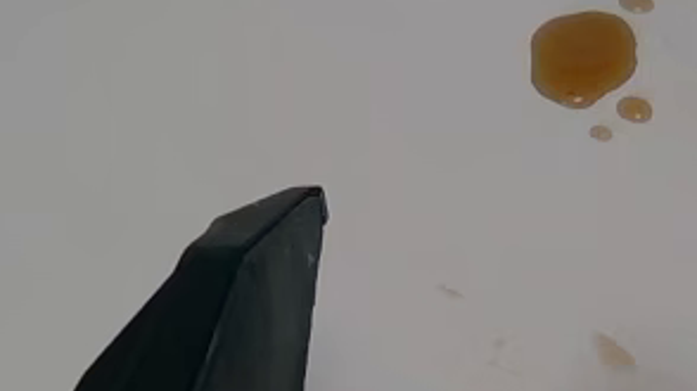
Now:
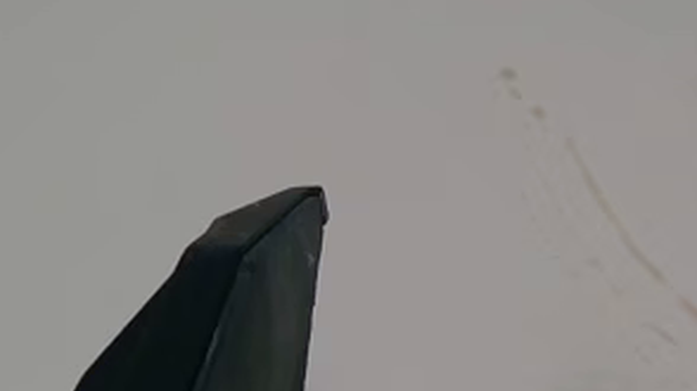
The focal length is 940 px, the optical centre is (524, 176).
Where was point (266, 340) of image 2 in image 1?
on the gripper
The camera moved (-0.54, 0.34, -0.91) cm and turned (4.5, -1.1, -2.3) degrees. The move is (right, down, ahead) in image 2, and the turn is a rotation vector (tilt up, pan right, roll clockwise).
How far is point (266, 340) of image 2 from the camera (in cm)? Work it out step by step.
Same point in image 1: it moves with the camera, so can't triangulate
Estimated depth ≈ 9.7 cm
